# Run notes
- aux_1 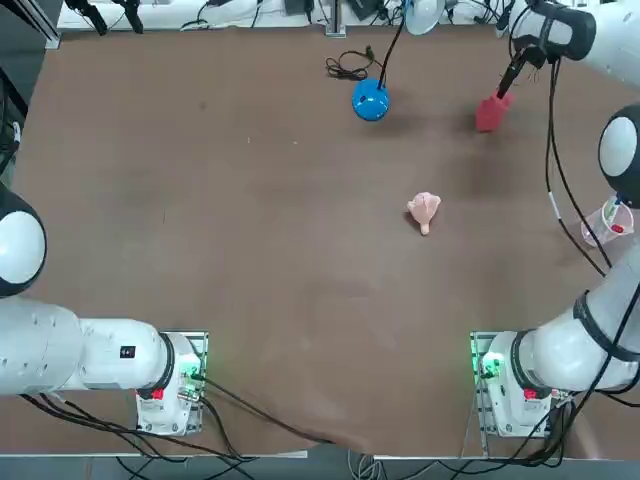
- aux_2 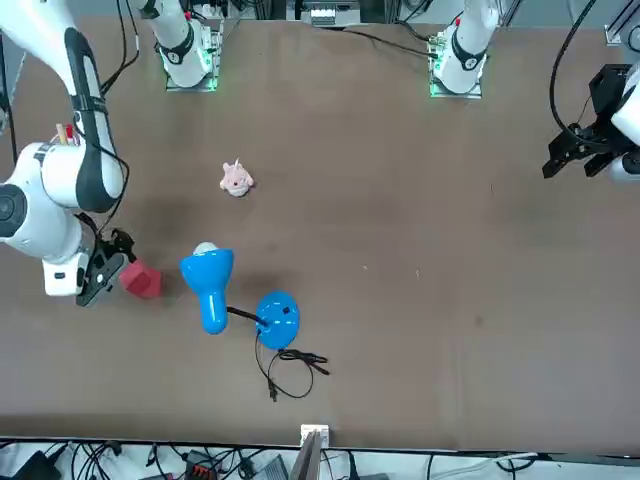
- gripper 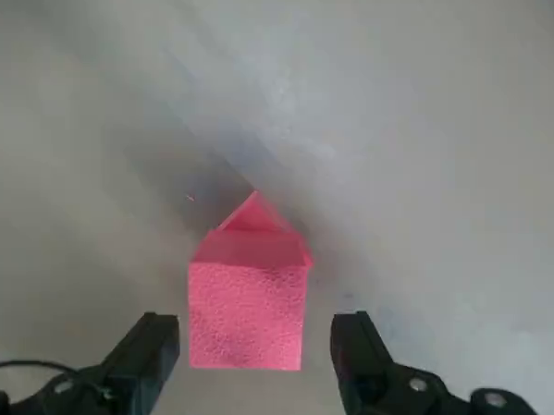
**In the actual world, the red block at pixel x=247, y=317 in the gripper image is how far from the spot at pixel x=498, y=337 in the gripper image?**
0.264 m.

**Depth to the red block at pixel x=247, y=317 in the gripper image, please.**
0.183 m.

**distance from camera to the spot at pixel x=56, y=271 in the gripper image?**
0.305 m.

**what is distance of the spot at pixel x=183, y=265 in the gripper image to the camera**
0.305 m.

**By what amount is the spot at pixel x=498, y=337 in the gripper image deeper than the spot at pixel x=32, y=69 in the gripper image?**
0.046 m.

